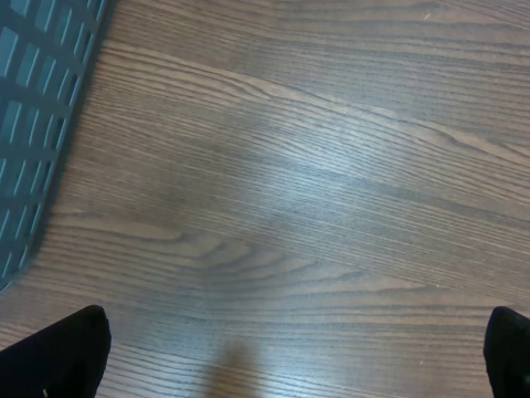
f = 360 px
(1) Along the gripper's axis, how far is the grey plastic basket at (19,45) ahead of the jaws?
Solution: 14.8 centimeters
(2) Robot, how far up or down in your own frame do you need to shift to line up with the grey plastic basket?
Solution: 6.2 centimeters up
(3) To center the gripper on the grey plastic basket, go left or right?
Solution: left
